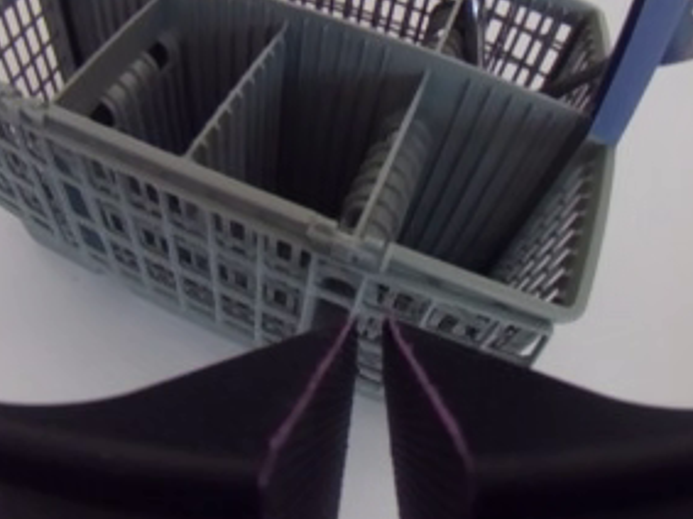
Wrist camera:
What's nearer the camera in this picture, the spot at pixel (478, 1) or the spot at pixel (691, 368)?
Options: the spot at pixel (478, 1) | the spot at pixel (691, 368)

the spot at pixel (478, 1)

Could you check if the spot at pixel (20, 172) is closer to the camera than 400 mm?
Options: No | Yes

Yes

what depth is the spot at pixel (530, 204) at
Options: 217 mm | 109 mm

217 mm

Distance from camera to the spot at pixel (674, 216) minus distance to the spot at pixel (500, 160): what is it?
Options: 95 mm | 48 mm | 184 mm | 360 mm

95 mm

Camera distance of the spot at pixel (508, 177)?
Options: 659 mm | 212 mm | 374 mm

212 mm

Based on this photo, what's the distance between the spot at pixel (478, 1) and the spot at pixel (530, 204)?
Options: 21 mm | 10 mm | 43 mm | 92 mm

92 mm

